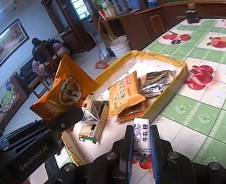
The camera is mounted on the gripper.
The depth of the desk at x=214, y=119 is 17.4 centimeters.
The depth of the orange biscuit packet at x=123, y=94 is 26.4 centimeters.
The depth of the white milk-candy wrapper at x=142, y=132 is 10.8 centimeters.
The depth of the dark jar at x=191, y=15 is 46.1 centimeters.
The depth of the spot at pixel x=218, y=107 is 18.2 centimeters.
The depth of the silver foil pack at x=156, y=81 is 26.4 centimeters.
In this photo, of the spot at pixel x=198, y=23 and the spot at pixel x=158, y=86, the one closer to the camera is the spot at pixel x=158, y=86.
From the dark jar at x=191, y=15 to the orange biscuit packet at x=123, y=94 it is 50.6 centimeters.
